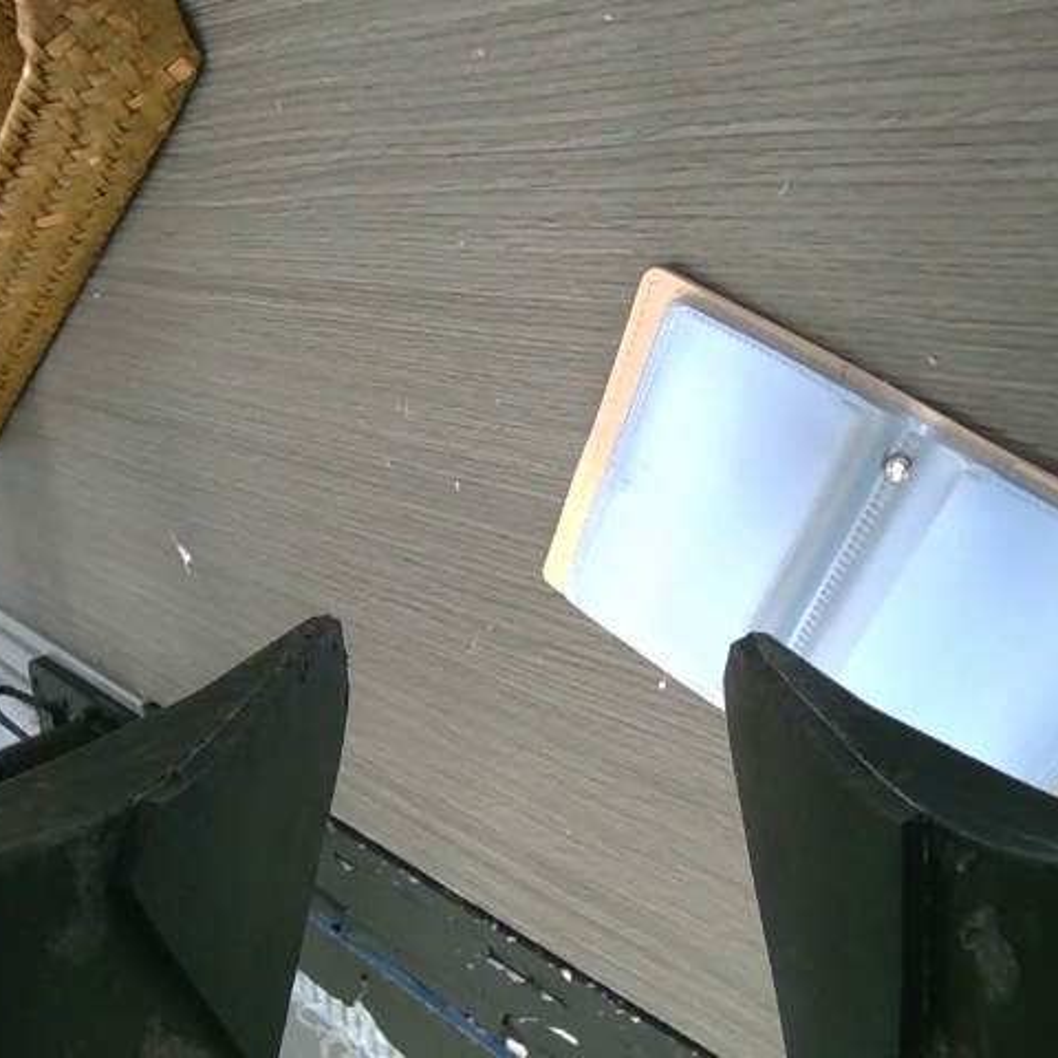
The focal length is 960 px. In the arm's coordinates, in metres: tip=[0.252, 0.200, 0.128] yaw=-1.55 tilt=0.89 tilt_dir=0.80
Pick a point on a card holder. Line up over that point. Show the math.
Card holder: pixel (792, 508)
Going straight down, the gripper lands at: (832, 506)
Offset right in the picture ≈ -0.010 m
Offset up in the picture ≈ -0.002 m
Picture right, in the arm's axes = (cos(yaw), sin(yaw)) = (cos(-1.55), sin(-1.55)) = (0.021, -1.000)
Picture up, in the arm's axes = (-sin(yaw), cos(yaw)) = (1.000, 0.021)
Move = offset right × picture right + offset up × picture up = -0.010 × (0.021, -1.000) + (-0.002) × (1.000, 0.021) = (-0.002, 0.010) m
Goal = tip + move = (0.252, 0.200) + (-0.002, 0.010) = (0.250, 0.210) m
Distance to move = √((-0.002)² + 0.010²) = 0.010 m
Lined up before the move (within 0.02 m)? 0.010 < 0.02, so yes
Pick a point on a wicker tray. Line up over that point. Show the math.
Wicker tray: pixel (38, 87)
Going straight down, the gripper lands at: (832, 506)
Offset right in the picture ≈ -0.266 m
Offset up in the picture ≈ 0.109 m
Picture right, in the arm's axes = (cos(yaw), sin(yaw)) = (cos(-1.55), sin(-1.55)) = (0.021, -1.000)
Picture up, in the arm's axes = (-sin(yaw), cos(yaw)) = (1.000, 0.021)
Move = offset right × picture right + offset up × picture up = -0.266 × (0.021, -1.000) + 0.109 × (1.000, 0.021) = (0.103, 0.268) m
Goal = tip + move = (0.252, 0.200) + (0.103, 0.268) = (0.355, 0.468) m
Distance to move = √(0.103² + 0.268²) = 0.287 m
Lined up before the move (within 0.02 m)? 0.287 ≥ 0.02, so no
